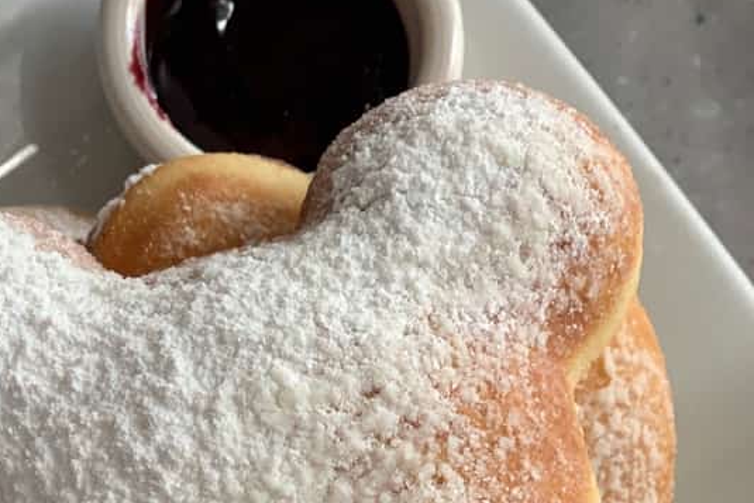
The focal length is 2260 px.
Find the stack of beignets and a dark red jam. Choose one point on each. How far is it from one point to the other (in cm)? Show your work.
Stack of beignets: at (255, 492), depth ≈ 31.0 cm
Dark red jam: at (268, 44), depth ≈ 39.6 cm
Offset across the image ≈ 8.2 cm
Depth offset = 39.6 - 31.0 = 8.6 cm
Distance = √(offset across the image² + depth offset²) = √(8.2² + 8.6²) = 11.9 cm
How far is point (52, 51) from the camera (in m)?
0.416
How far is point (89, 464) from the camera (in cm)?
31.3
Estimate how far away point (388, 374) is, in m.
0.313
